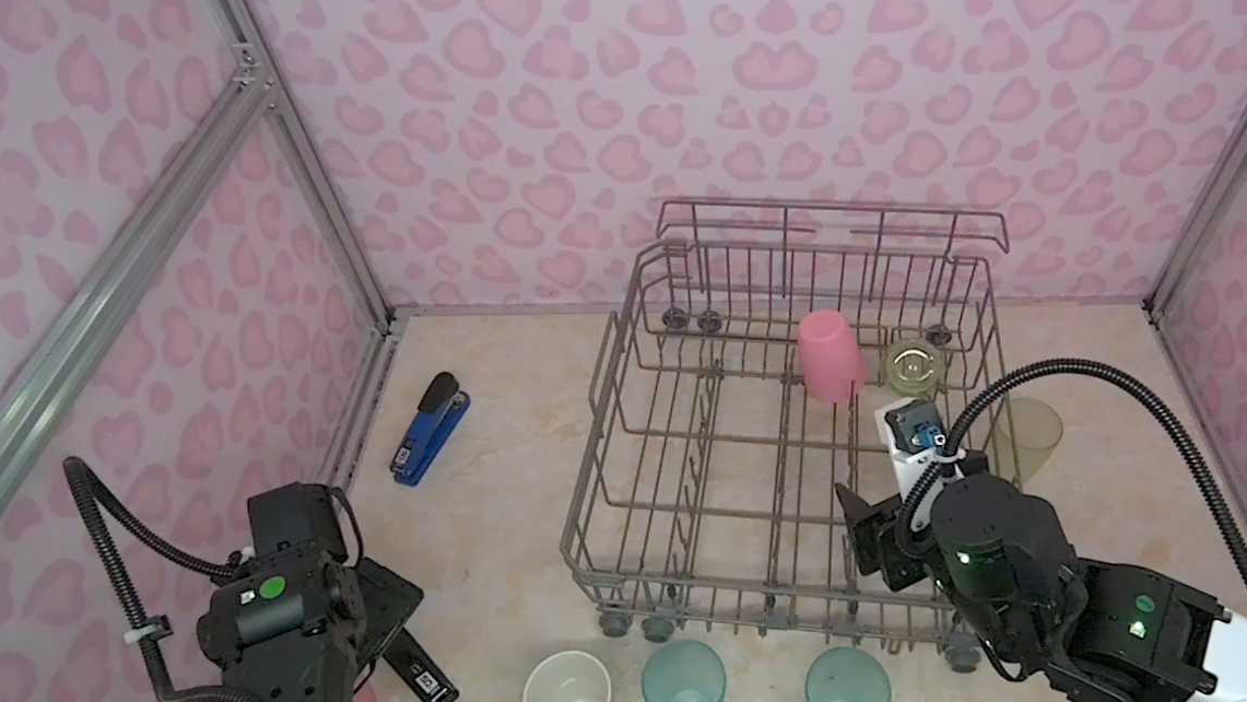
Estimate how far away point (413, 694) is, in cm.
86.5
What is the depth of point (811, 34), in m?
0.956
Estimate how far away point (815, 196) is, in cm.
111.5
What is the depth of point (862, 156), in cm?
107.6
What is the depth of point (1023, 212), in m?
1.141
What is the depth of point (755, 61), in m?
0.976
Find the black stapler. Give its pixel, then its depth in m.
(427, 681), 0.843 m
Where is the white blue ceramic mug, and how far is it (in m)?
(566, 699), 0.850 m
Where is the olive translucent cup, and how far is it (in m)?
(1036, 423), 0.984 m
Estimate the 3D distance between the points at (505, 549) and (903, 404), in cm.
58.6
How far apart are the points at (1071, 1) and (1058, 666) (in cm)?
76.4
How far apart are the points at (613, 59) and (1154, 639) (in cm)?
82.2
